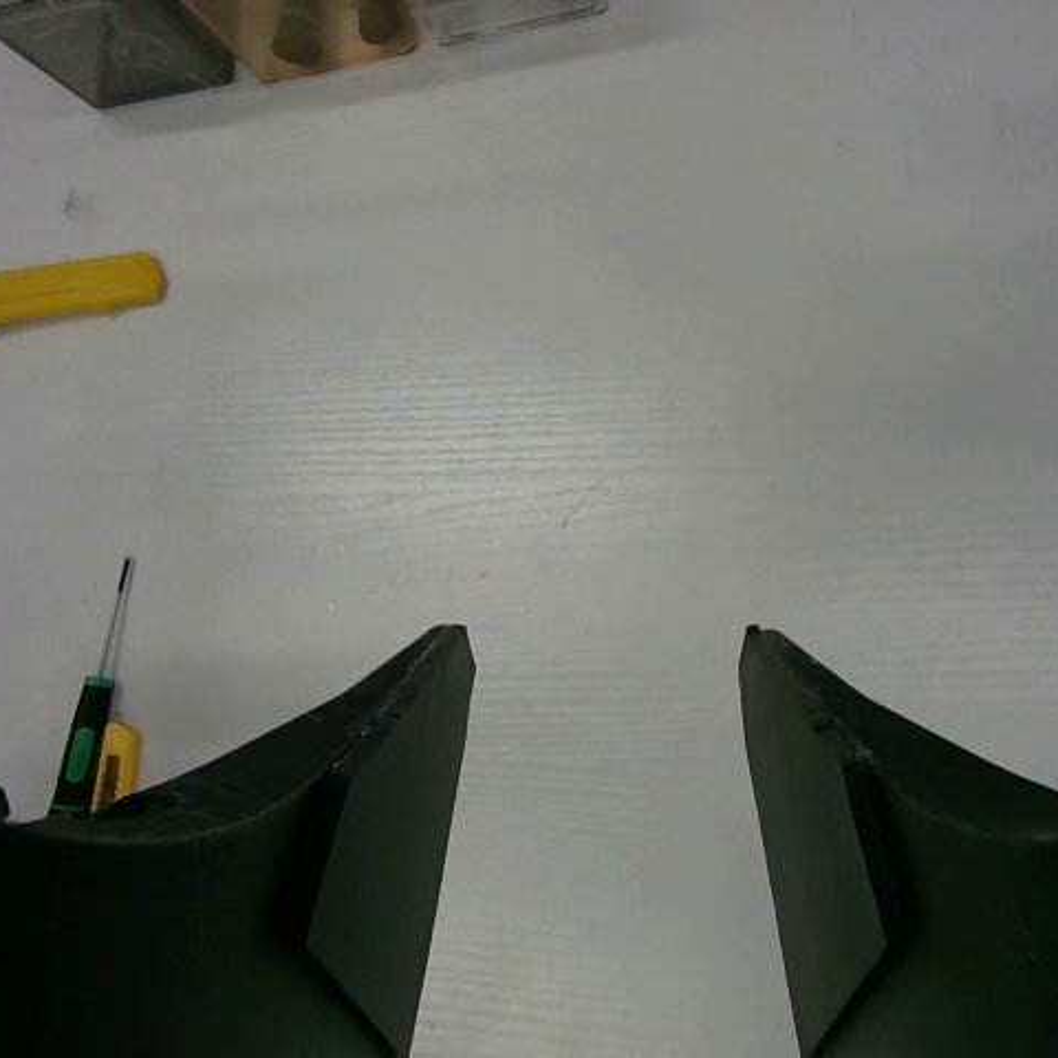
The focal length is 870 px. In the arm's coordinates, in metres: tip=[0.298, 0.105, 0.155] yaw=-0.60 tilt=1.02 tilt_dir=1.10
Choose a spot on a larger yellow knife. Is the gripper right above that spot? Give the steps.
Larger yellow knife: at (36, 298)
Going straight down, the gripper lands at: (699, 655)
Error right in the picture ≈ -0.282 m
Error up in the picture ≈ 0.151 m
Picture right, in the arm's axes = (cos(yaw), sin(yaw)) = (cos(-0.60), sin(-0.60)) = (0.825, -0.565)
Picture up, in the arm's axes = (-sin(yaw), cos(yaw)) = (0.565, 0.825)
Move = error right × picture right + error up × picture up = -0.282 × (0.825, -0.565) + 0.151 × (0.565, 0.825) = (-0.147, 0.284) m
Goal = tip + move = (0.298, 0.105) + (-0.147, 0.284) = (0.151, 0.389) m
Distance to move = √((-0.147)² + 0.284²) = 0.320 m
Lined up (within 0.02 m)? 0.320 ≥ 0.02, so no
